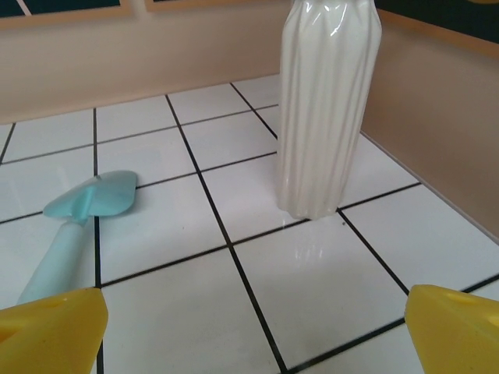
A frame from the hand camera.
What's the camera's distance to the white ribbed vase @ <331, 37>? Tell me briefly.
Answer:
Approximately 16.7 centimetres.
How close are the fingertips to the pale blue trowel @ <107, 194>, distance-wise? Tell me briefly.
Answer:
20.4 centimetres away.
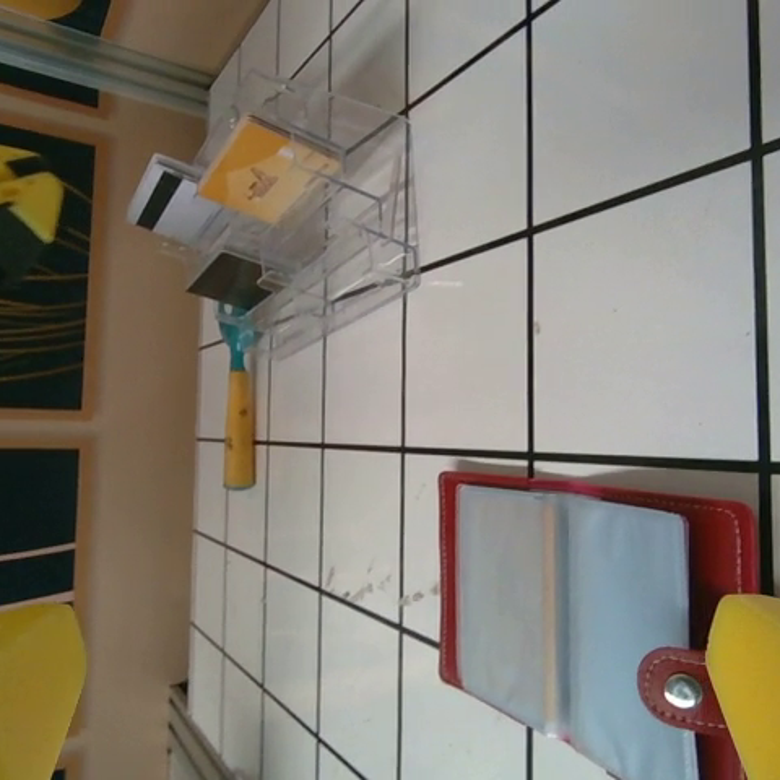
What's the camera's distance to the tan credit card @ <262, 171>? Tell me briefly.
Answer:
Approximately 35.4 centimetres.
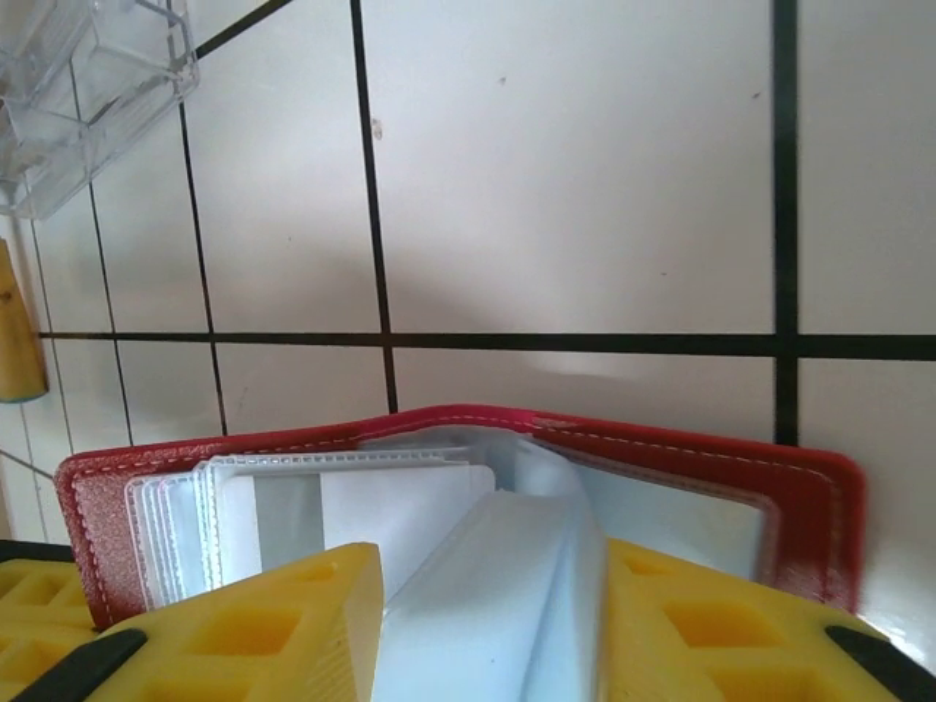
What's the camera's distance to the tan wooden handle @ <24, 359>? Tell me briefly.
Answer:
Approximately 35.7 centimetres.
